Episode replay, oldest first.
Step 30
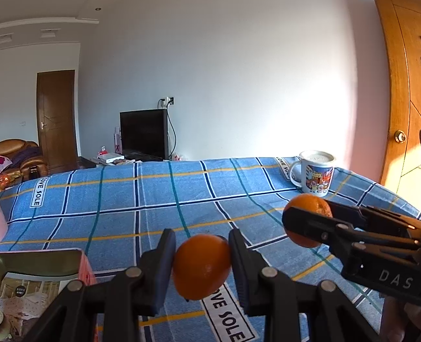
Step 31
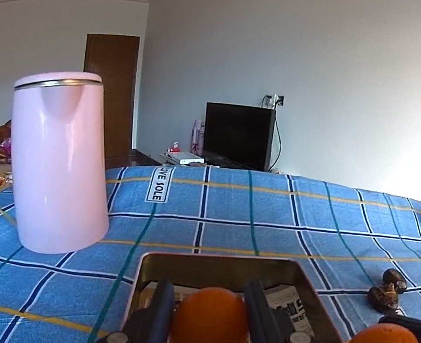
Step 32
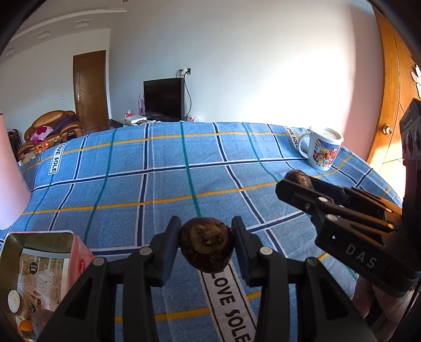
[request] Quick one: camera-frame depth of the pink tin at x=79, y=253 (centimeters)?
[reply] 10.3 cm
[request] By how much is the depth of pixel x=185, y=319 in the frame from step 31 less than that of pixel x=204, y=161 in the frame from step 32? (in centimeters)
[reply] 21.7 cm
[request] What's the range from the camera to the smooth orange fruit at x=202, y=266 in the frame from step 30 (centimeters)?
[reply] 9.6 cm
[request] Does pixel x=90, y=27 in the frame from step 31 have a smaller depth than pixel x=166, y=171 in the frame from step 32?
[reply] no
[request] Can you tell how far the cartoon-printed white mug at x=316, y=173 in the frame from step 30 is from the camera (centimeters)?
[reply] 42.1 cm
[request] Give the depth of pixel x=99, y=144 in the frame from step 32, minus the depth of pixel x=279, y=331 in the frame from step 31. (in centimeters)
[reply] 21.3 cm
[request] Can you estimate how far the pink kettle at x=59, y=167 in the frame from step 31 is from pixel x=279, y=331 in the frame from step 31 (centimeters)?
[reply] 28.5 cm
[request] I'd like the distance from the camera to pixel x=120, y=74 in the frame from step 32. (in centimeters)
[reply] 244.0 cm
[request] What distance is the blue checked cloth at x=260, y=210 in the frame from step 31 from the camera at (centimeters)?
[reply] 43.3 cm
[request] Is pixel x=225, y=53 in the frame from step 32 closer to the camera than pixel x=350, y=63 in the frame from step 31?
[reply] yes
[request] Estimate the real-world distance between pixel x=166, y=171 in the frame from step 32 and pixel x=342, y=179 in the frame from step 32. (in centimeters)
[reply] 41.3 cm
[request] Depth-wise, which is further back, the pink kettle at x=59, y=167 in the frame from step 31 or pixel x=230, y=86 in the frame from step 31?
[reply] pixel x=230, y=86 in the frame from step 31
